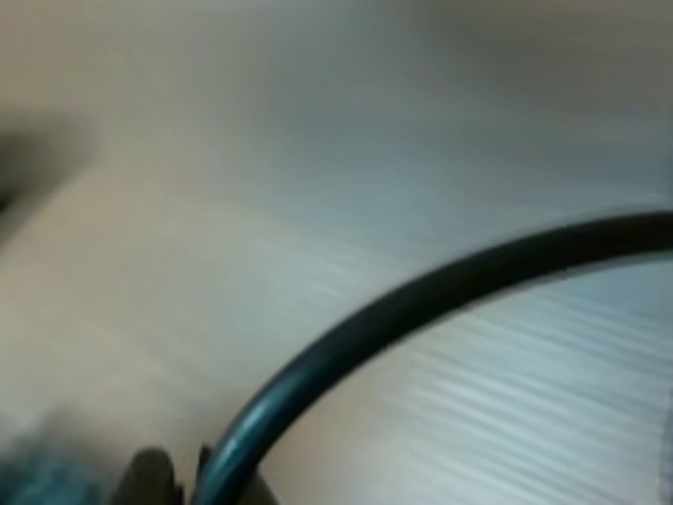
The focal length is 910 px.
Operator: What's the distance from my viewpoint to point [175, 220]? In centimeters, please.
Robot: Its depth is about 43.0 cm.
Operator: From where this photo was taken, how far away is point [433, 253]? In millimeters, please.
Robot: About 343 mm from the camera.
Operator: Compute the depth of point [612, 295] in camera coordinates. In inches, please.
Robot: It's 12.1 in away.
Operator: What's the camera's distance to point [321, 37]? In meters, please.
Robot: It's about 0.328 m away.
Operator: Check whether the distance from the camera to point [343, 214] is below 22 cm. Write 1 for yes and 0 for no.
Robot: 0
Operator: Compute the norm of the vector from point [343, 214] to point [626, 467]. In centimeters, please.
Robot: 13.1 cm or so.
